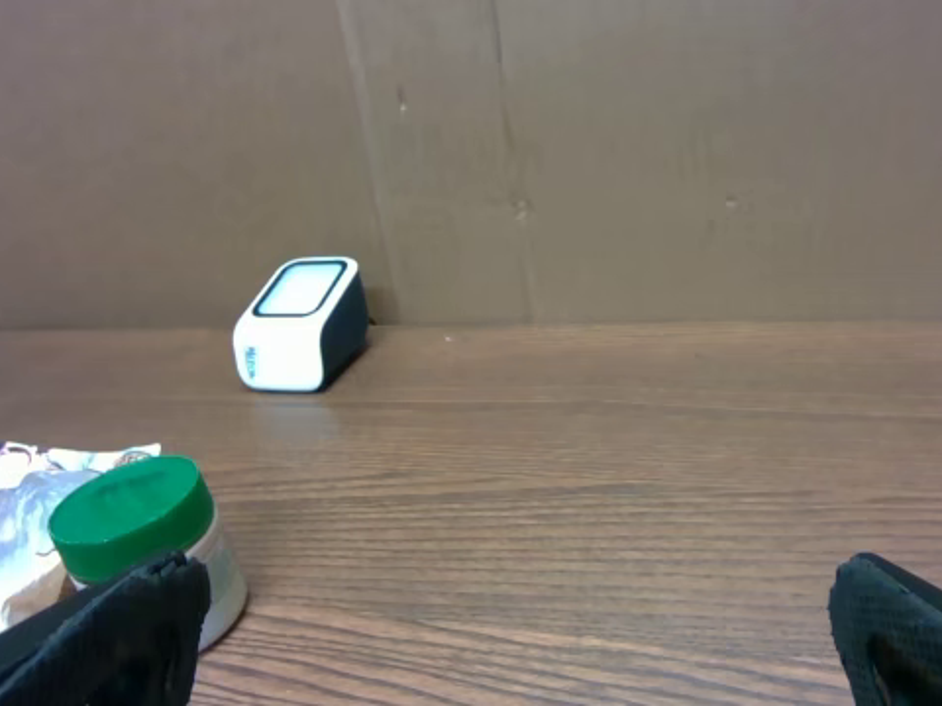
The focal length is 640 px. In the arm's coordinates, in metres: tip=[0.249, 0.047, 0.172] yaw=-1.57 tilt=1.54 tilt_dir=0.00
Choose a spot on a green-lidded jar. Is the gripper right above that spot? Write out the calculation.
Green-lidded jar: at (134, 516)
Going straight down, the gripper lands: below the image
Offset right in the image ≈ -0.196 m
Offset up in the image ≈ 0.156 m
Image right, in the arm's axes = (cos(yaw), sin(yaw)) = (cos(-1.57), sin(-1.57)) = (0.001, -1.000)
Image up, in the arm's axes = (-sin(yaw), cos(yaw)) = (1.000, 0.001)
Move = offset right * image right + offset up * image up = -0.196 * (0.001, -1.000) + 0.156 * (1.000, 0.001) = (0.156, 0.196) m
New position = tip + move = (0.249, 0.047) + (0.156, 0.196) = (0.405, 0.243) m
Distance to move = sqrt(0.156^2 + 0.196^2) = 0.251 m
Lined up (within 0.02 m)? 0.251 >= 0.02, so no
